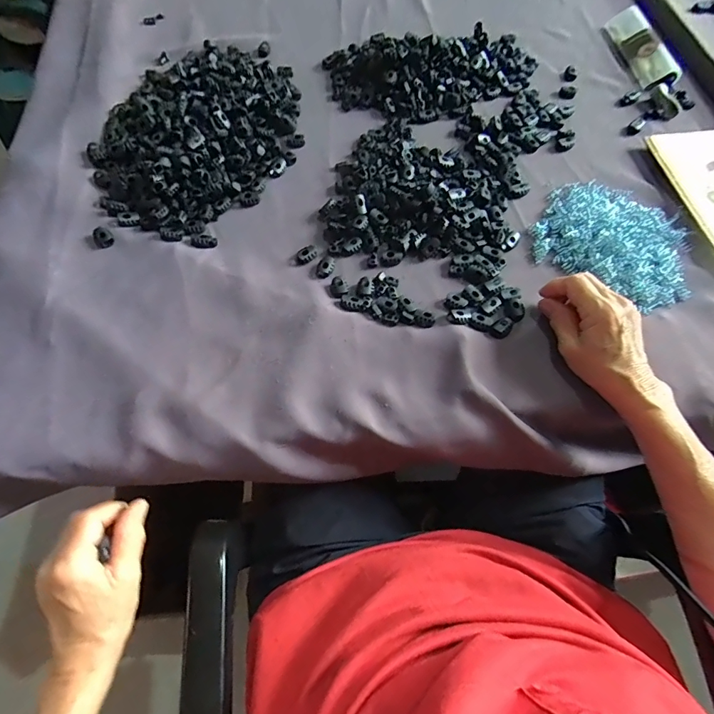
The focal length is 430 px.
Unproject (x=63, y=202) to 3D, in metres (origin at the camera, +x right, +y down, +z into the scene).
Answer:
(-0.323, -0.171, 0.468)

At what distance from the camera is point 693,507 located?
34.7 centimetres

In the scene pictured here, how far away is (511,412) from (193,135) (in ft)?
1.502

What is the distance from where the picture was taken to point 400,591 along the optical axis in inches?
12.49

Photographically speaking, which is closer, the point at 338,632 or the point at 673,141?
the point at 338,632

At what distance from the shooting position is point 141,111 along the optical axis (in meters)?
0.526

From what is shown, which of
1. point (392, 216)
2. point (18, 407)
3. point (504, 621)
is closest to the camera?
point (504, 621)

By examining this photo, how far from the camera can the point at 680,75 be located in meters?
0.600

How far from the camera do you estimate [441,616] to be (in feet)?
0.968

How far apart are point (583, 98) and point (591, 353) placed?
0.417 m

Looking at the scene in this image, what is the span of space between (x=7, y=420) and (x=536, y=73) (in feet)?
2.503

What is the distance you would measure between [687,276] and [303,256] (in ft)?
1.339

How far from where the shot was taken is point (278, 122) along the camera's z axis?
532 mm

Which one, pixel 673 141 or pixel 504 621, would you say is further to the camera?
pixel 673 141

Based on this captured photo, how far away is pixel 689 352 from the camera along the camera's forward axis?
1.382 feet

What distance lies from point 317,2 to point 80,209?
1.694 ft

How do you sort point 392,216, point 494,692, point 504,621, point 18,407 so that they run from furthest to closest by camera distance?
point 392,216
point 18,407
point 504,621
point 494,692

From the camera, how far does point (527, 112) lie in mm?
569

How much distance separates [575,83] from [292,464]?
0.638 meters

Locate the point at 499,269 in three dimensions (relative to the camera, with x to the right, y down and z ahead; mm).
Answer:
(149, -92, 453)

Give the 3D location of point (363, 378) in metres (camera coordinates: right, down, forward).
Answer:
(0.006, 0.020, 0.394)

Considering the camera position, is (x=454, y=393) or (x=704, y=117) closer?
(x=454, y=393)

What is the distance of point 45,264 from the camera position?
42.7 cm
